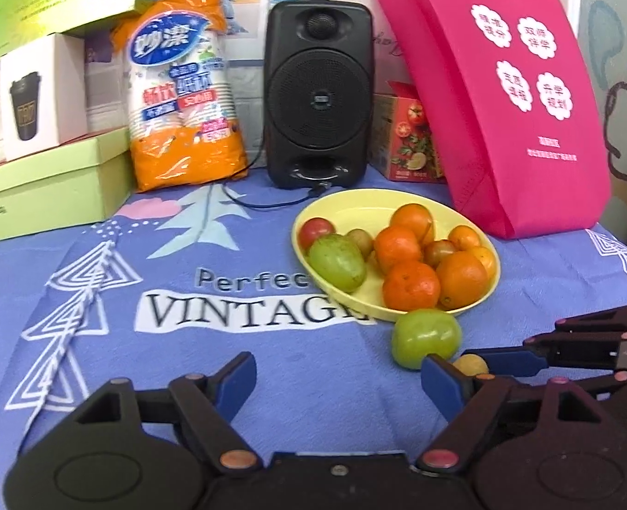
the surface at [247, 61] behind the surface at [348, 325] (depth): 20.1cm
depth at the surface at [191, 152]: 38.5cm
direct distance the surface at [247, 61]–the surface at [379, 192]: 27.6cm
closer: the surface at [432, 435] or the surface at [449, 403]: the surface at [449, 403]
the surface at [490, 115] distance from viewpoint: 30.8cm
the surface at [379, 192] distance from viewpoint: 36.3cm
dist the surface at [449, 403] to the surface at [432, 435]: 7.0cm
